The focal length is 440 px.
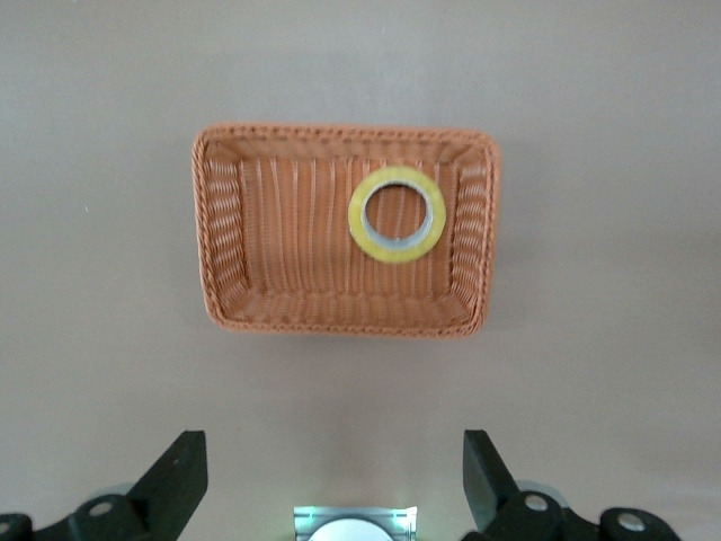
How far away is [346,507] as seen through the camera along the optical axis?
67.9 centimetres

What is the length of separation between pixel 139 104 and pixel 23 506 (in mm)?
653

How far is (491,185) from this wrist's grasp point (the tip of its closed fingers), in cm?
39.2

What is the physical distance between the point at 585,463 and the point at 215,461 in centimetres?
55.9

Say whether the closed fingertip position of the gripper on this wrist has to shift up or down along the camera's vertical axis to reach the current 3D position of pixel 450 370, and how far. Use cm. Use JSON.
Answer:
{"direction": "down", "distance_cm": 7.1}

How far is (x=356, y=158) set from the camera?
528mm

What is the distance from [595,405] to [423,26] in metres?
0.558

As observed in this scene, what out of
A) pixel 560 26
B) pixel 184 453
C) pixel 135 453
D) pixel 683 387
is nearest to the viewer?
pixel 184 453

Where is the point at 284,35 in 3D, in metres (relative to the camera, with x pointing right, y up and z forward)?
(-0.093, 0.279, 0.505)

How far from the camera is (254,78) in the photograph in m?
0.518

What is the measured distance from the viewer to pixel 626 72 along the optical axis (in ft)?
1.671

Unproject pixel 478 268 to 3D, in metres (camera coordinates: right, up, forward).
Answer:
(0.135, 0.008, 0.518)

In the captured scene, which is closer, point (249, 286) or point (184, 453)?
point (184, 453)

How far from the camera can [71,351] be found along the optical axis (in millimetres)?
615

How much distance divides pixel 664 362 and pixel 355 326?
0.441 m

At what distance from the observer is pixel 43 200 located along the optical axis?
55.9 cm

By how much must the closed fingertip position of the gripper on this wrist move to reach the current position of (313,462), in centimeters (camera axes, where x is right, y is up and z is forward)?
(-6.6, -22.1, 49.4)

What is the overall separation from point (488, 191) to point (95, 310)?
542mm

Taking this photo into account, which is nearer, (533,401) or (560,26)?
(560,26)

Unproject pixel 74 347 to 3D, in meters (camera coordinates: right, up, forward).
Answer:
(-0.410, -0.102, 0.614)

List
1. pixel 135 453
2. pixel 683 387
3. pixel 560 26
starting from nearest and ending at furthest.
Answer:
pixel 560 26 → pixel 683 387 → pixel 135 453

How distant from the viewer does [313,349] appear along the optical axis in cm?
60.9

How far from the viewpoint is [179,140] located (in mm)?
538

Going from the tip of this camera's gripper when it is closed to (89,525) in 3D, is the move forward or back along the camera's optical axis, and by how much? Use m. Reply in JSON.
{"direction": "back", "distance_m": 0.067}

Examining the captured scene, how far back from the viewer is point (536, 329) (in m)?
0.596

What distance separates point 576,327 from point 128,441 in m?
0.672

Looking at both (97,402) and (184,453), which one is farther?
(97,402)
